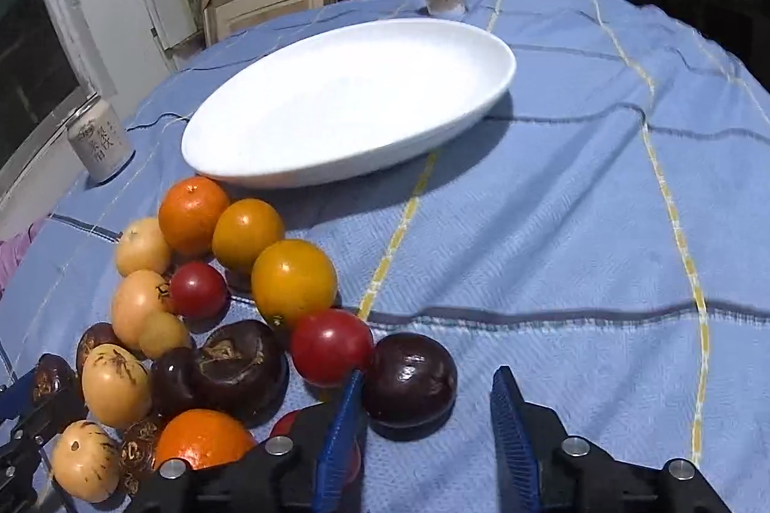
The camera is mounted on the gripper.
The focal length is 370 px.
[request] The large white plate seen at [352, 100] won't move. To reach it, does the red tomato seen at [331, 344] go up or down in the image?
[reply] up
[request] The dark brown fruit seen at [412, 373] narrower than 0.01 m?
[reply] no
[request] Seen from the camera, does the large white plate seen at [352, 100] have to move closer or farther to get over to the red tomato seen at [331, 344]?
[reply] closer
[request] Picture-wise, is the large white plate seen at [352, 100] up or down from the dark brown fruit seen at [412, 373]?
[reply] up
[request] Which is it for the dark brown fruit seen at [412, 373] to reach the large white plate seen at [352, 100]: farther from the camera, or closer to it?
[reply] farther
